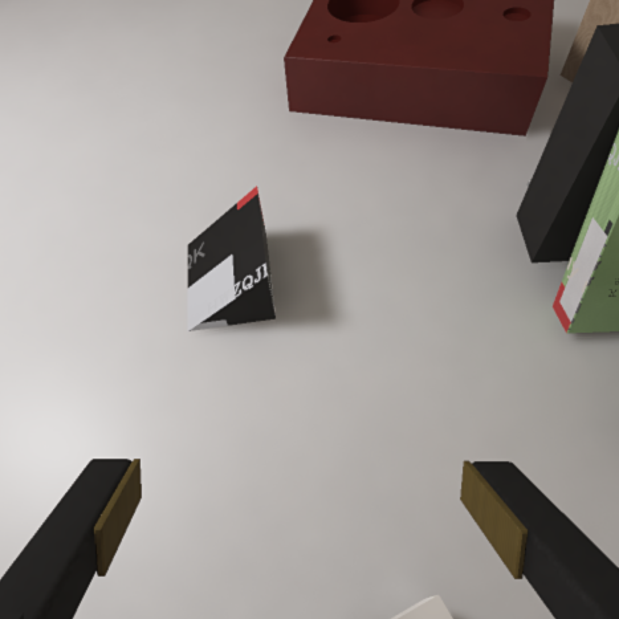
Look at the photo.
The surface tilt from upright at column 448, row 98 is 0°.
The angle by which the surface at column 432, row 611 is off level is 0°.
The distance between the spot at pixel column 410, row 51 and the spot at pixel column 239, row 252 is 0.183 metres.
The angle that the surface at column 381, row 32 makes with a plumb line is 90°.
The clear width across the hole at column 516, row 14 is 0.017 metres.
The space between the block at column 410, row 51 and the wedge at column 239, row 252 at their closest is 0.117 metres.
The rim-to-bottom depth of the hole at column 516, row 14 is 0.004 metres.
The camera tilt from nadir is 33°.
